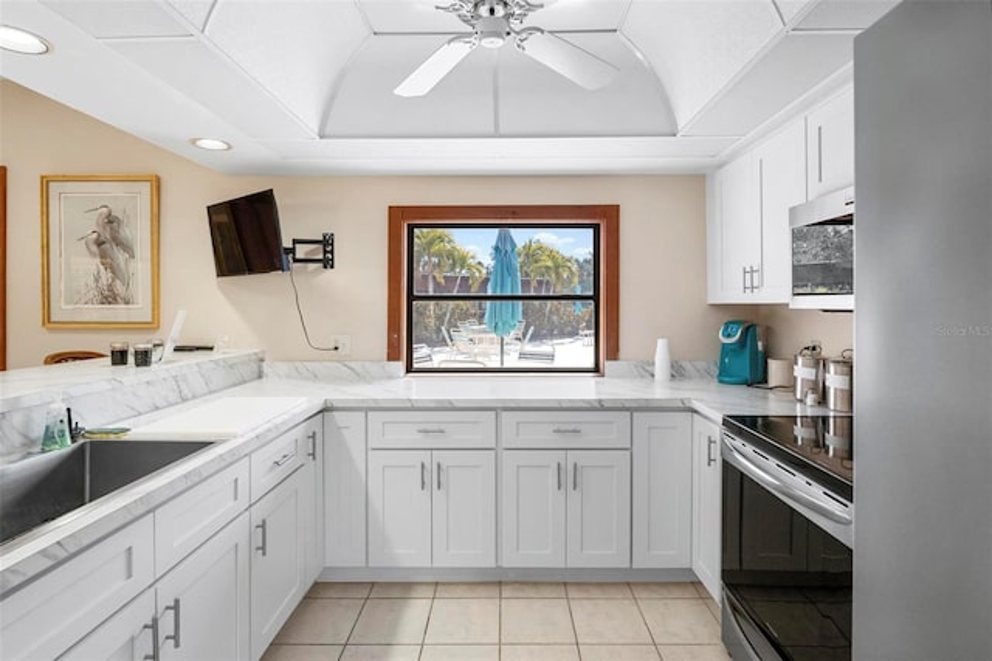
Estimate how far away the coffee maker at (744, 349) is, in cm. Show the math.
Edges: (741, 320), (741, 385)
True span ≈ 34.8 cm
Span in the image = 385 - 320 = 65 px
Focal length ≈ 580 px
Distance from the camera = focal length · true span / span in the image = 580 · 34.8 / 65 = 310.5 cm
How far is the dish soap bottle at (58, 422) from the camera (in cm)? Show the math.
Edges: (56, 400), (56, 450)
True span ≈ 15.2 cm
Span in the image = 450 - 400 = 50 px
Distance from the camera = focal length · true span / span in the image = 580 · 15.2 / 50 = 176.3 cm
